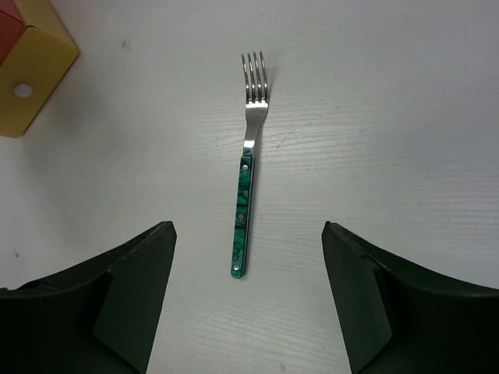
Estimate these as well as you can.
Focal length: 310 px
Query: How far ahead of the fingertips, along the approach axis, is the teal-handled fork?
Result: About 181 millimetres
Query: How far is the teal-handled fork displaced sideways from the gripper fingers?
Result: Right by 9 millimetres
